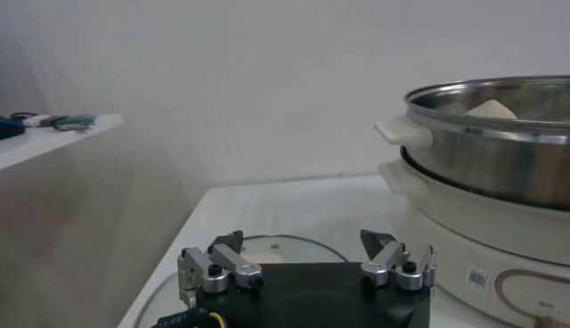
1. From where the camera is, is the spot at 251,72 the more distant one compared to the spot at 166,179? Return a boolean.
False
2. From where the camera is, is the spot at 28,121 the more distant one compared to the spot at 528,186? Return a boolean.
True
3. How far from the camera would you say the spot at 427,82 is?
0.613 meters
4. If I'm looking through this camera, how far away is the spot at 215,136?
0.668 meters
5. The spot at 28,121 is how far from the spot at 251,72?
0.420 meters
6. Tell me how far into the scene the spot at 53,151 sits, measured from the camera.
0.680 meters
